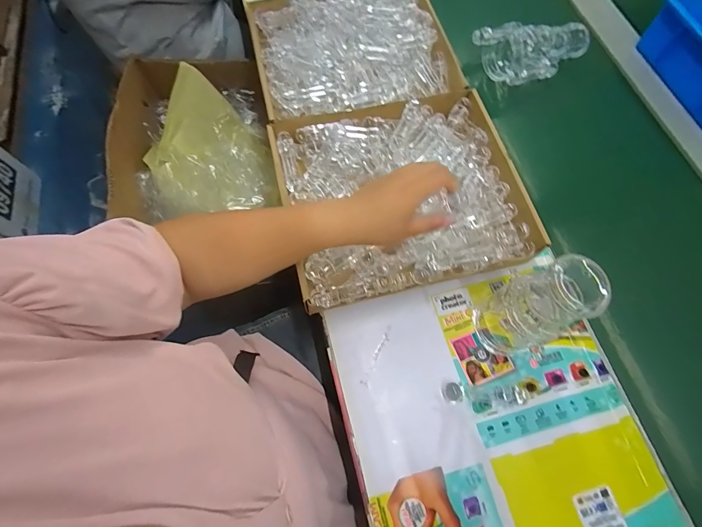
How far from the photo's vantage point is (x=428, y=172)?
1.204ft

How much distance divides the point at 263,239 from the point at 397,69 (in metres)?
0.362

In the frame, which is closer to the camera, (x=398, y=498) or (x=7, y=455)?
(x=7, y=455)

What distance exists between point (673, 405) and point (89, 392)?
137.0 cm

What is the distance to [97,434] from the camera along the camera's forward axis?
210 mm

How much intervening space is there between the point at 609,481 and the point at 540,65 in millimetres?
614

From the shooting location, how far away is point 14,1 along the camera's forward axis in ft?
5.301

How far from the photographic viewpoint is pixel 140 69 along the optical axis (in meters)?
0.764

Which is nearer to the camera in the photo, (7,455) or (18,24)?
(7,455)

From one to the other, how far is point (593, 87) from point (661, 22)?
145 mm

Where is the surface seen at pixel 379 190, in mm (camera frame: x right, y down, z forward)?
(29, -73, 360)

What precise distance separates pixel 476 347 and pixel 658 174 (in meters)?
0.673

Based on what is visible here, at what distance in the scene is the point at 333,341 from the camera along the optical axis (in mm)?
450

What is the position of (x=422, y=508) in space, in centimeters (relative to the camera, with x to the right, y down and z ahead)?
(7.7, 26.5, 38.7)

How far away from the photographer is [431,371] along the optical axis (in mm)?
439

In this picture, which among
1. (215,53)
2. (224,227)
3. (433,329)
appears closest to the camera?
(224,227)

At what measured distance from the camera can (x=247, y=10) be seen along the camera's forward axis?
0.586 m

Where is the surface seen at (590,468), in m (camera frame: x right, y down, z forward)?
(0.274, 0.234, 0.409)

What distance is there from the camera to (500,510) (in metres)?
0.384

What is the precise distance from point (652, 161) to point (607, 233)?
17.8 cm

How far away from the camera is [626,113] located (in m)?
0.751

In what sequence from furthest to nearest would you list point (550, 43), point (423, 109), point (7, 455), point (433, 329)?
point (550, 43), point (423, 109), point (433, 329), point (7, 455)
